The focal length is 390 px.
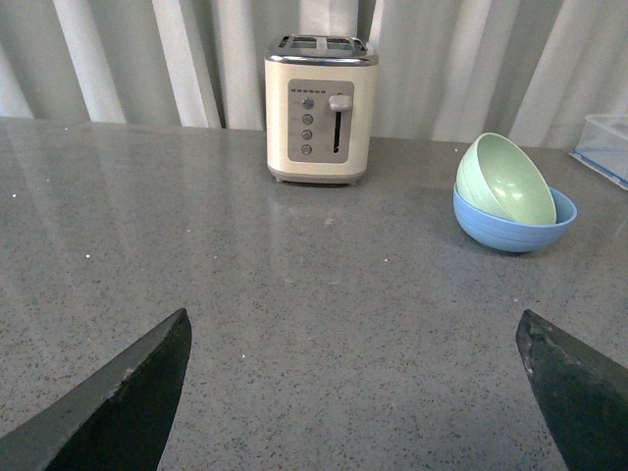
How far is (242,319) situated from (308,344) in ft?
0.212

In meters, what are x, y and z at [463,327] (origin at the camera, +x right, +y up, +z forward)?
(0.134, -0.077, 0.348)

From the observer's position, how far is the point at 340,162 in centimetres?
55.1

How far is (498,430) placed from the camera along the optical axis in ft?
0.868

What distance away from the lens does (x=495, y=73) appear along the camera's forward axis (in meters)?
0.704

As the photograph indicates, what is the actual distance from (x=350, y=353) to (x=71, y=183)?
49.3 cm

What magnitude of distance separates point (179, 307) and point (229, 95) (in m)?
0.521

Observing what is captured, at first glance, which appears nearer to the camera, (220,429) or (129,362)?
(129,362)

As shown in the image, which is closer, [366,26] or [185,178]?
[185,178]

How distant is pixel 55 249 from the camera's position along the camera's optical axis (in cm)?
42.9

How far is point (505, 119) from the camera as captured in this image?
2.531 feet

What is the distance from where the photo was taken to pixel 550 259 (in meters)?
0.444

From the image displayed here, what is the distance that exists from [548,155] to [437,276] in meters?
0.514

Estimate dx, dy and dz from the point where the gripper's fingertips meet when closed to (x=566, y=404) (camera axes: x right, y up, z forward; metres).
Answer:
(0.045, -0.014, -0.019)

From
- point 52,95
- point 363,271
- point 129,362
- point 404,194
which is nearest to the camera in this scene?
point 129,362

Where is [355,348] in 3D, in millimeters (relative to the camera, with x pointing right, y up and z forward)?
(34, -89, 322)

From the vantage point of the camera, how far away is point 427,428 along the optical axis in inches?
10.40

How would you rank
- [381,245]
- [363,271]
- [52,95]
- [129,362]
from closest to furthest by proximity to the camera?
[129,362] < [363,271] < [381,245] < [52,95]

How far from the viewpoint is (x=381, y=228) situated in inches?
19.39

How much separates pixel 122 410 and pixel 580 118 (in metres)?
0.908

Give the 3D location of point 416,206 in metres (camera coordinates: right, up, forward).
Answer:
(0.143, 0.048, 0.546)

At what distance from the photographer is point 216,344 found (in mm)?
321

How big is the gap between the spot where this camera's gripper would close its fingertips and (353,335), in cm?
24.3

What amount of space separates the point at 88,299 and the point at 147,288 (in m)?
0.052

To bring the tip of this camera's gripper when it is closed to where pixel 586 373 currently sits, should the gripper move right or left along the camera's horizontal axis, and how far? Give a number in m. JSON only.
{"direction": "right", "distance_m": 0.045}

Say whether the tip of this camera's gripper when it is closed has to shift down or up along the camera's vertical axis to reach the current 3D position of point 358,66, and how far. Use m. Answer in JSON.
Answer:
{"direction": "up", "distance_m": 0.238}
